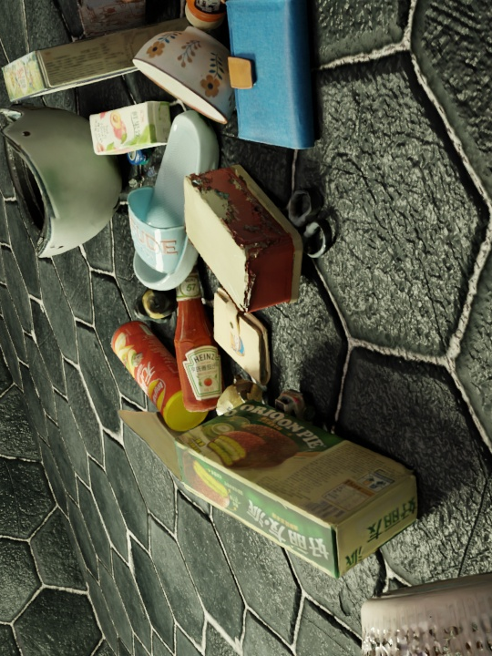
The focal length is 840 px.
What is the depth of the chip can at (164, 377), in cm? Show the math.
Edges: (122, 324), (196, 426)
True size across the line of sight ≈ 19.1 cm
Size in pixels = √((196 − 122)² + (426 − 324)²) = 126 px
Distance from the camera = focal length × true size ÷ size in pixels = 840 × 19.1 ÷ 126 = 127.3 cm
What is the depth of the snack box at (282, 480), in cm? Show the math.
Edges: (198, 426), (392, 538)
True size across the line of sight ≈ 22.4 cm
Size in pixels = √((392 − 198)² + (538 − 426)²) = 224 px
Distance from the camera = focal length × true size ÷ size in pixels = 840 × 22.4 ÷ 224 = 84.0 cm
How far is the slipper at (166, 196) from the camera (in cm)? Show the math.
Edges: (191, 110), (149, 289)
True size across the line of sight ≈ 22.2 cm
Size in pixels = √((191 − 149)² + (289 − 110)²) = 184 px
Distance from the camera = focal length × true size ÷ size in pixels = 840 × 22.2 ÷ 184 = 101.3 cm
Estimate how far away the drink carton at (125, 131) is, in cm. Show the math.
Edges: (91, 137), (171, 120)
True size across the line of sight ≈ 10.5 cm
Size in pixels = √((171 − 91)² + (137 − 120)²) = 82 px
Distance from the camera = focal length × true size ÷ size in pixels = 840 × 10.5 ÷ 82 = 107.6 cm
